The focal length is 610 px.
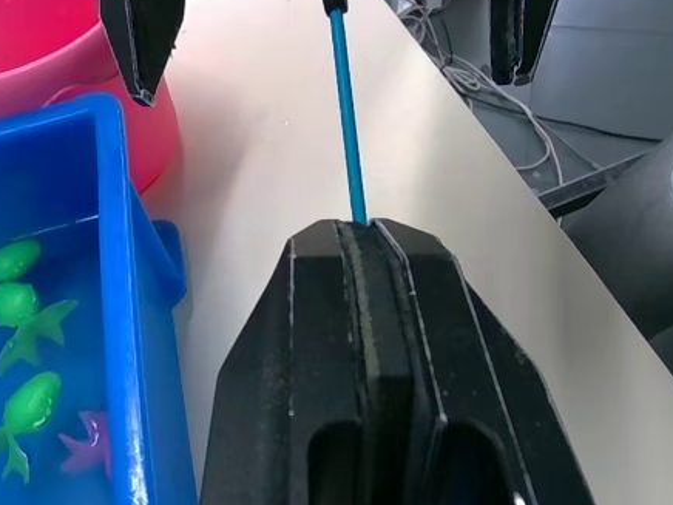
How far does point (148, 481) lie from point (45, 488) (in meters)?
0.08

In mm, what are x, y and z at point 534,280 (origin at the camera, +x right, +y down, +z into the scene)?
(89, 13, 277)

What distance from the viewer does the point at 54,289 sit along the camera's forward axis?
0.26 m

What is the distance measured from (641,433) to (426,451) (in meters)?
0.21

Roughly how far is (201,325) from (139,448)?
9.9 centimetres

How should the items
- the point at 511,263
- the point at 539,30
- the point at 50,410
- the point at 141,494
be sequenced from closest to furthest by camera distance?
the point at 539,30
the point at 141,494
the point at 50,410
the point at 511,263

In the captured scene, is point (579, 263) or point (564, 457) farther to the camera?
point (579, 263)

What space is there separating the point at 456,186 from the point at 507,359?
0.26 m

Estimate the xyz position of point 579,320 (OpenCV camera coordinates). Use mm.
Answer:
(104, 29, 262)

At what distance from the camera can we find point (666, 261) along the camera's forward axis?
0.37 metres

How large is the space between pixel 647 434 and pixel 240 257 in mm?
183

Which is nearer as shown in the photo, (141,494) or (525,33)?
(525,33)

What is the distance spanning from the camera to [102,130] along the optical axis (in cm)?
22.1

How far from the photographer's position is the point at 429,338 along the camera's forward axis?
0.207ft

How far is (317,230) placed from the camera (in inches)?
3.18

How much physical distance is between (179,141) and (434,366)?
0.31 metres

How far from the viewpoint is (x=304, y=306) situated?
0.216 feet

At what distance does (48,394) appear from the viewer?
8.80 inches

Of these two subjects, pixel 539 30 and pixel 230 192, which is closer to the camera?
pixel 539 30

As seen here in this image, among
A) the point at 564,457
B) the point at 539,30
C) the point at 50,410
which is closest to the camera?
the point at 564,457

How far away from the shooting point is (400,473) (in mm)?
62

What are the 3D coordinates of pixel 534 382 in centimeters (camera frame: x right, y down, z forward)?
(2.0, 1.3, 6.2)

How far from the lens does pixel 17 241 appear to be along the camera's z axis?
255mm
